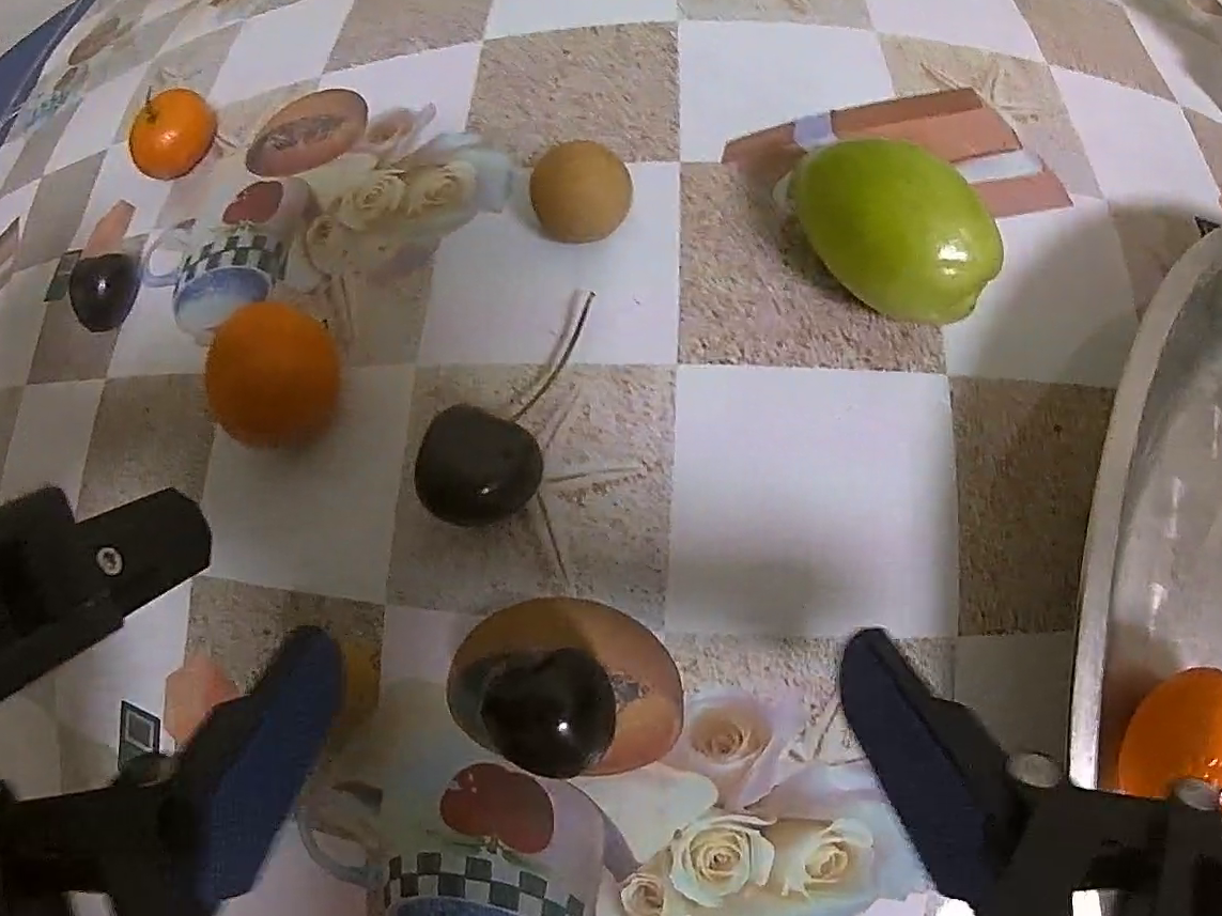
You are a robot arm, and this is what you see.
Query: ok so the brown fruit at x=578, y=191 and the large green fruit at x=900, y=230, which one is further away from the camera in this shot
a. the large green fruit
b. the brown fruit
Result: b
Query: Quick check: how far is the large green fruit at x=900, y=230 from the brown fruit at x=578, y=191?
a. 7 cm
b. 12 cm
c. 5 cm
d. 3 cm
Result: a
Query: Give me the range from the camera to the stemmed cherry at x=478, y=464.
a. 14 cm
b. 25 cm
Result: a
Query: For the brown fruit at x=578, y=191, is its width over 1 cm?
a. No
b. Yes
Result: b
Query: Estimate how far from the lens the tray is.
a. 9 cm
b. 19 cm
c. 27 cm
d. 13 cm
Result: a
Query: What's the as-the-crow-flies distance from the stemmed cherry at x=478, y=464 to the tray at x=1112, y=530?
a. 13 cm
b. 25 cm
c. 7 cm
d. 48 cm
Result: a
